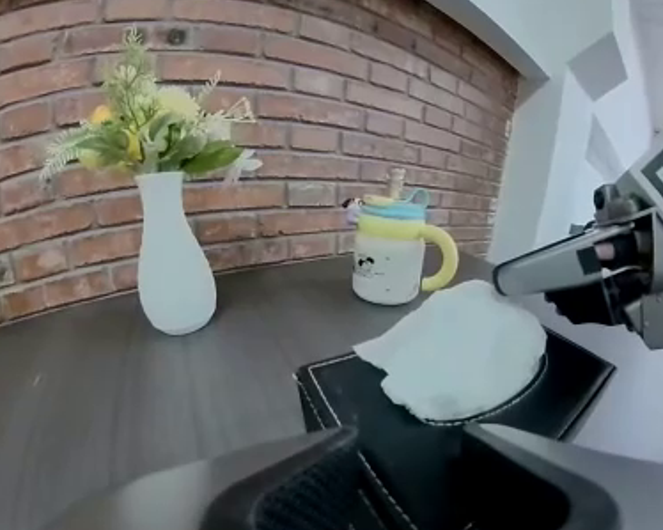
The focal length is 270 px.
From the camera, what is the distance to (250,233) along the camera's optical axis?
0.574m

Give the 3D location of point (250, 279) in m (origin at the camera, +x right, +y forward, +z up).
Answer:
(-0.158, 0.538, -0.026)

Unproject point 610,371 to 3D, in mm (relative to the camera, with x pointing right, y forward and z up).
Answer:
(199, 116, -74)

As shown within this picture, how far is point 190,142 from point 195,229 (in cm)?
25.8

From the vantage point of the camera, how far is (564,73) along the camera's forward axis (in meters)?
0.628

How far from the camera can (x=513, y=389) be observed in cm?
11.7

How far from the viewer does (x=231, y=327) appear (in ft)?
1.236

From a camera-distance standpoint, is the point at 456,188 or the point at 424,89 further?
the point at 456,188

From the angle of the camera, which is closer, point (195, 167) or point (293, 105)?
point (195, 167)

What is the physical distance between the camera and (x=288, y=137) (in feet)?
1.806

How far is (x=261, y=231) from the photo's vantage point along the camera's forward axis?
1.914 feet

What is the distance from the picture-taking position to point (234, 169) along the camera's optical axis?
14.69 inches

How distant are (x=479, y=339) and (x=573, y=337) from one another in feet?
1.153

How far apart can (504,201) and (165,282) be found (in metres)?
1.097

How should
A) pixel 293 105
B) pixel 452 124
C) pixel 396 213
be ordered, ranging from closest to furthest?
pixel 396 213 → pixel 293 105 → pixel 452 124

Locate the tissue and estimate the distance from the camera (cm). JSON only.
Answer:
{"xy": [451, 353], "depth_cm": 13.2}

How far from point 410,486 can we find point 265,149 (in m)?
0.579

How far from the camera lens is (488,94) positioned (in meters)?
0.752

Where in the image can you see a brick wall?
(194, 78)
